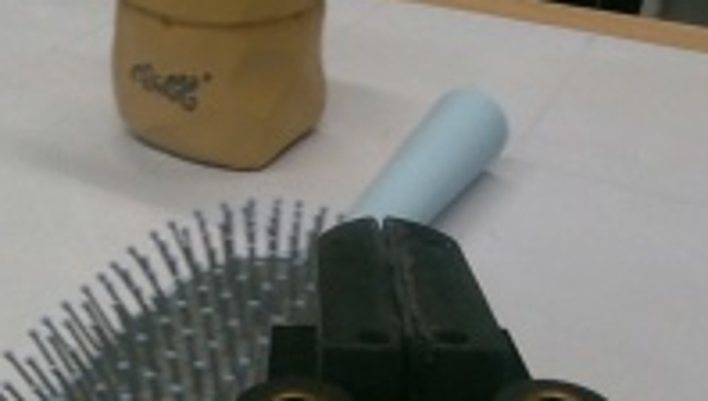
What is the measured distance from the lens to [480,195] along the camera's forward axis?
287mm

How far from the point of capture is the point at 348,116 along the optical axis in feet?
1.115

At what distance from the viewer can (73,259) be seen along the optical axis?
249 millimetres

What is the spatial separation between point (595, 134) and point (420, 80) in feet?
0.284

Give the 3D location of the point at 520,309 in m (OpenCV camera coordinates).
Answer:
(0.049, 0.033, 0.233)

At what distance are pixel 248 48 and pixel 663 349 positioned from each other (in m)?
0.164

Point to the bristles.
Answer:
(134, 363)

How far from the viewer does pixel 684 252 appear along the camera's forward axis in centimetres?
25.9

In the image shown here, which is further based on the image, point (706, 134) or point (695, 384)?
point (706, 134)

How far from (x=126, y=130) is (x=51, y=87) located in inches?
2.42

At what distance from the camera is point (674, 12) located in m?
1.625

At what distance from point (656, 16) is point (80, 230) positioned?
5.126ft

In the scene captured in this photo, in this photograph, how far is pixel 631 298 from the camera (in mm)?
239

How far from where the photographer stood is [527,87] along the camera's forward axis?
36.6 centimetres

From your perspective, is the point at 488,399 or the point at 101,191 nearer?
the point at 488,399

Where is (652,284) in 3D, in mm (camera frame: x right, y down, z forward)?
(93, 26, 245)

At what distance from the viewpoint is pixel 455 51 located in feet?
1.329
